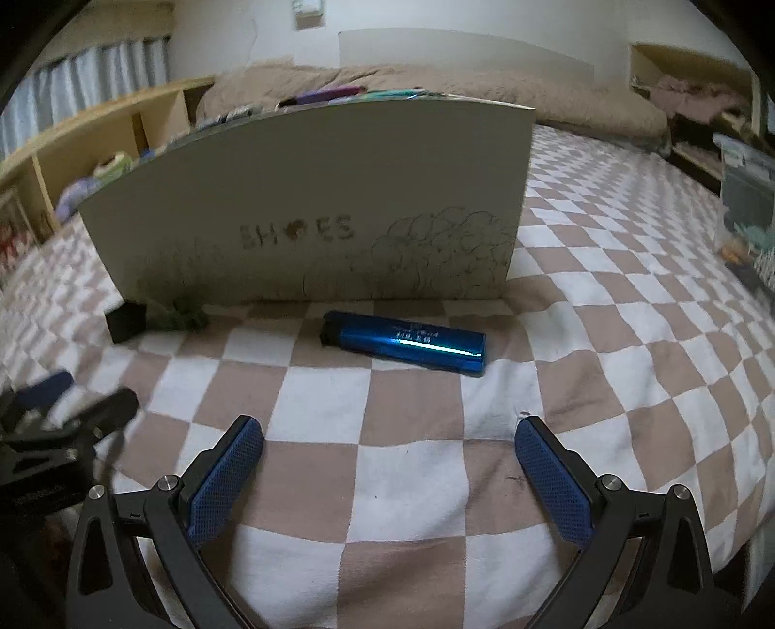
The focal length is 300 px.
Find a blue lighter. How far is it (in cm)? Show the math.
Location: (431, 346)
Endpoints: (323, 325), (484, 355)
Size in the image = √((484 - 323)² + (355 - 325)²) = 164 px
True size ≈ 7.8 cm
Distance = focal length · true size / size in the image = 300 · 7.8 / 164 = 14.3 cm
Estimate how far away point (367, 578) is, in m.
0.069
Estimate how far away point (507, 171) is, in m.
0.119
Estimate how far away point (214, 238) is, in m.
0.144
